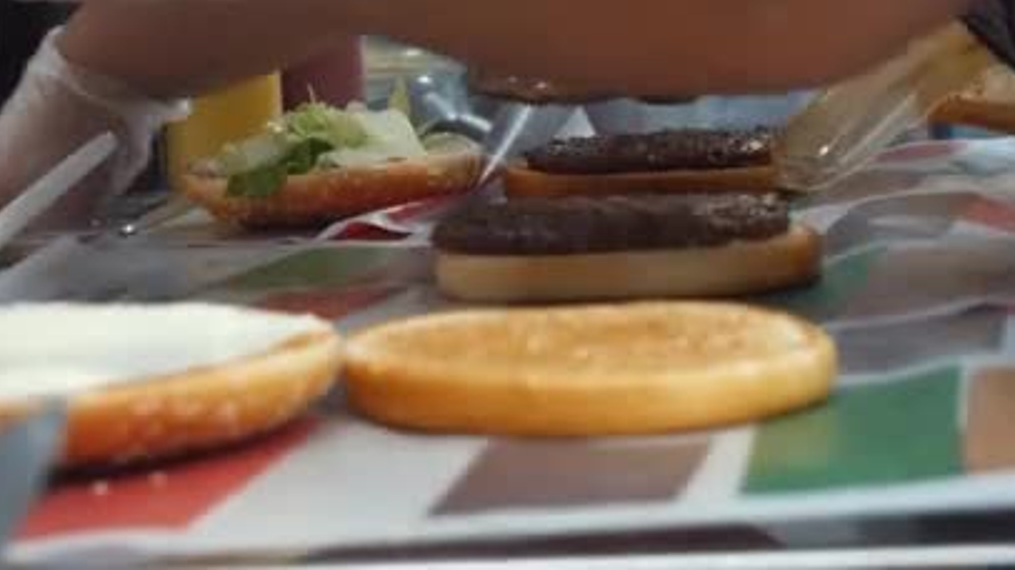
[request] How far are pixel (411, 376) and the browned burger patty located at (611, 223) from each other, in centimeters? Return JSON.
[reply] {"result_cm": 17.5}
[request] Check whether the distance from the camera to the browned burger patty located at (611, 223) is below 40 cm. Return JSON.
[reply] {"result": false}
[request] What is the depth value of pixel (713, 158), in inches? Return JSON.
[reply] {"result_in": 42.9}
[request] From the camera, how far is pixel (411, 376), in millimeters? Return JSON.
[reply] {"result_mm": 694}
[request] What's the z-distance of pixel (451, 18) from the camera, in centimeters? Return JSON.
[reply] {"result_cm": 74.0}
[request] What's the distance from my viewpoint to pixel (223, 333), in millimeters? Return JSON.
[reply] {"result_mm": 703}
